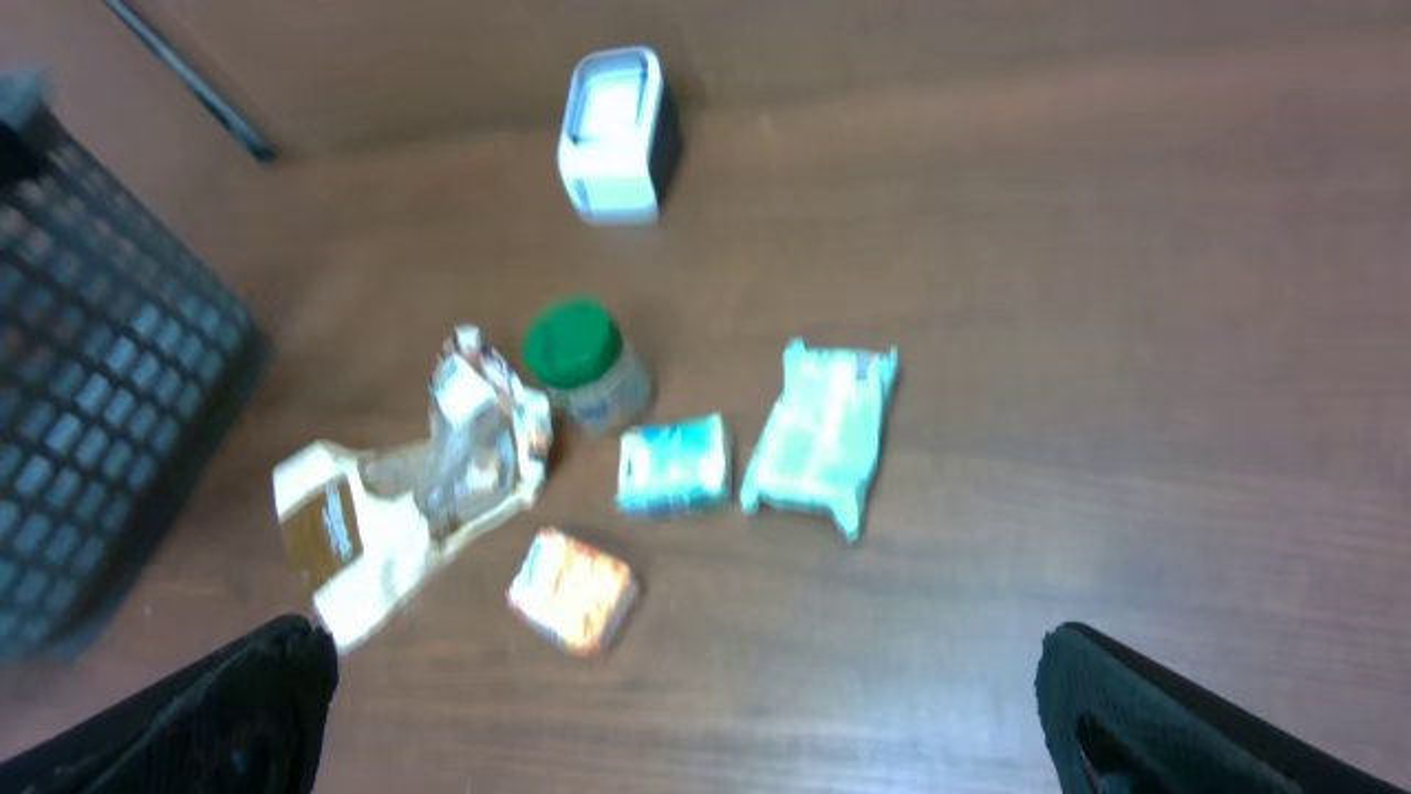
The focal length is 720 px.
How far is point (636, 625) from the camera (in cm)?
44.4
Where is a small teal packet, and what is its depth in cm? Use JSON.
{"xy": [673, 466], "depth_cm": 46.0}
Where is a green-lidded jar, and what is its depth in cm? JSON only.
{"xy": [580, 360], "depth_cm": 46.3}
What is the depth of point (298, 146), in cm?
98.5
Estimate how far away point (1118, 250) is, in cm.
47.8
